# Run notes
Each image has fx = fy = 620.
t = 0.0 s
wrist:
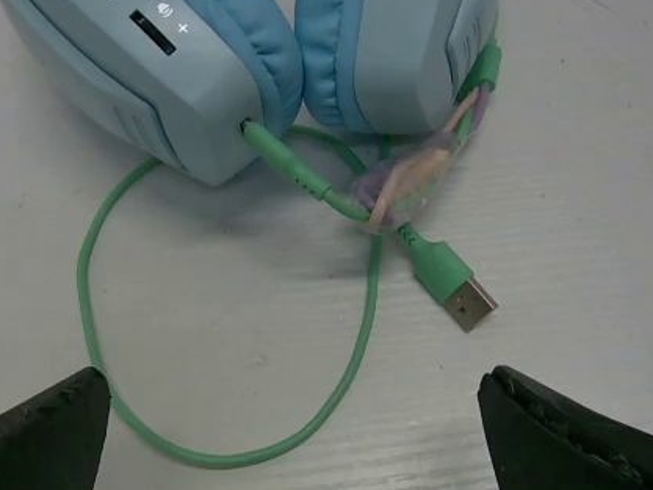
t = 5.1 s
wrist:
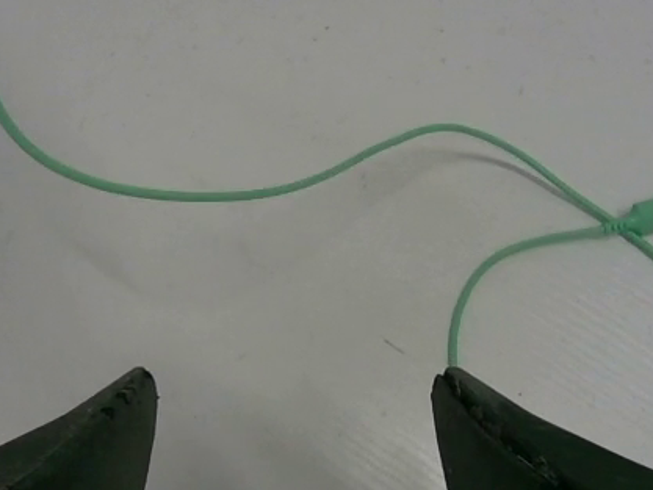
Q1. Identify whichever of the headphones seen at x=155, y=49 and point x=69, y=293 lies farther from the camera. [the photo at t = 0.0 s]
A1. Point x=69, y=293.

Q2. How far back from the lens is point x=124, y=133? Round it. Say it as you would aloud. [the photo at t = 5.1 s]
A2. Thirty-three centimetres.

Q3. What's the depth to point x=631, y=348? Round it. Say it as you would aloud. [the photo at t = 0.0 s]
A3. Twenty centimetres.

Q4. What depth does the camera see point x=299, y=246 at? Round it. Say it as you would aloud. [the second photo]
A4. Twenty-nine centimetres.

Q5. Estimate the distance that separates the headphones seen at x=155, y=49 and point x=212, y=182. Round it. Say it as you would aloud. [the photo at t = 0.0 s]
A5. Five centimetres.

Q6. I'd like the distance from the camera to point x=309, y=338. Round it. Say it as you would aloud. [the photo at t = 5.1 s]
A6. Twenty-seven centimetres.

